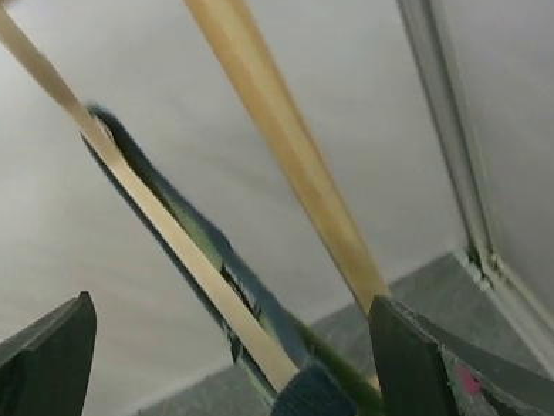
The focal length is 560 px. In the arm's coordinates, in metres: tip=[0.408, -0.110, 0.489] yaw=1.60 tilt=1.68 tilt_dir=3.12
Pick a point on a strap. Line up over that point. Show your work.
Strap: pixel (263, 347)
Going straight down, the gripper lands at: (251, 334)
Offset right in the image ≈ 0.003 m
Offset up in the image ≈ -0.003 m
Image right, in the arm's axes = (cos(yaw), sin(yaw)) = (cos(1.60), sin(1.60)) = (-0.029, 1.000)
Image up, in the arm's axes = (-sin(yaw), cos(yaw)) = (-1.000, -0.029)
Move = offset right × image right + offset up × image up = 0.003 × (-0.029, 1.000) + (-0.003) × (-1.000, -0.029) = (0.003, 0.003) m
New position = tip + move = (0.408, -0.110) + (0.003, 0.003) = (0.411, -0.107) m
Length of the move = √(0.003² + 0.003²) = 0.004 m
Already lined up (within 0.02 m)? 0.004 < 0.02, so yes
